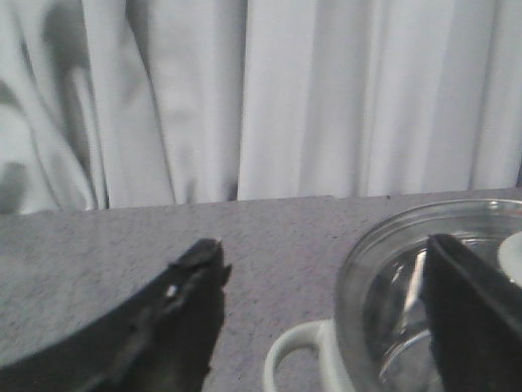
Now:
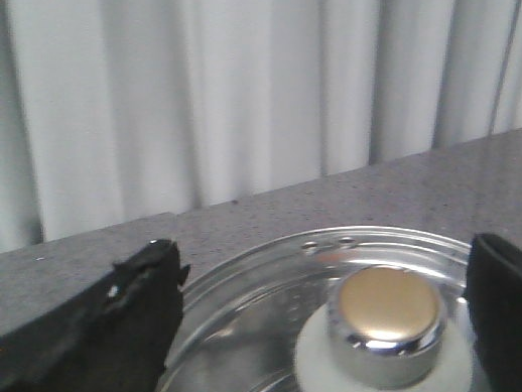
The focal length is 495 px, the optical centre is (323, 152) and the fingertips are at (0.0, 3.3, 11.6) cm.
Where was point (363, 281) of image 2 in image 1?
out of view
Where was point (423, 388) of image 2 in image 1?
out of view
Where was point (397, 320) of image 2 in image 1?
out of view
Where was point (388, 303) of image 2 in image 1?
out of view
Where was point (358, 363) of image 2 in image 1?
out of view
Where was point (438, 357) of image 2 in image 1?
out of view
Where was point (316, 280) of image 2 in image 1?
[495, 237]
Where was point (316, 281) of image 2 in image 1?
[495, 238]
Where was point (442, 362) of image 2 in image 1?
out of view
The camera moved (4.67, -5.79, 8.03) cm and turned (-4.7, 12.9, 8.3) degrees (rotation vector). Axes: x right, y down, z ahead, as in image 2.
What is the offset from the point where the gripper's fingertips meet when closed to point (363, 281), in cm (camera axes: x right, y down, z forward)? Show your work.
Match in image 1: out of view, so can't triangulate
Estimated depth: about 19.7 cm
Right of the camera = (x - centre x) * depth / focal length = (363 - 323) * 19.7 / 495 = 1.6 cm
Down from the camera = (y - centre y) * depth / focal length = (281 - 152) * 19.7 / 495 = 5.1 cm
Offset = (right, down, depth) - fingertips = (1.6, 5.1, 19.7) - (0.0, 3.3, 11.6) = (1.6, 1.8, 8.1) cm
Would closing now pinch that exact spot? no
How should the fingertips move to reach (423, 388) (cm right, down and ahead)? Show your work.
Match in image 1: out of view, so can't triangulate
Estimated depth: about 18.4 cm
Right of the camera: about 3.7 cm
Down from the camera: about 8.6 cm
Offset = (right, down, depth) - fingertips = (3.7, 8.6, 18.4) - (0.0, 3.3, 11.6) = (3.7, 5.3, 6.8) cm
Would closing now pinch that exact spot? no
